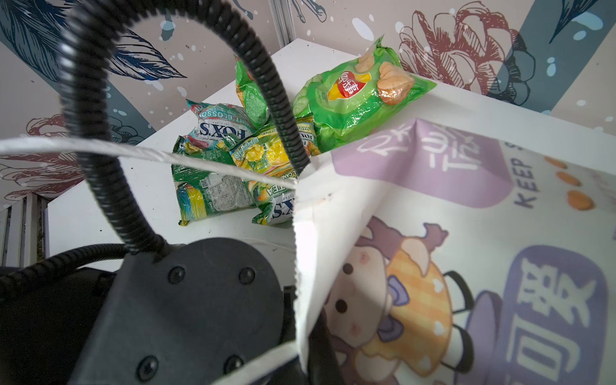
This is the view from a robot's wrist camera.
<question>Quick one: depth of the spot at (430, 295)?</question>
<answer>8.5 centimeters.</answer>
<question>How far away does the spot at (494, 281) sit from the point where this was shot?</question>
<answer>8.2 centimeters.</answer>
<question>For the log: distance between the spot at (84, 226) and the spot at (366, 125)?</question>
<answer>51.5 centimeters.</answer>
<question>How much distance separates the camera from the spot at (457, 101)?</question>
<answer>37.4 centimeters.</answer>
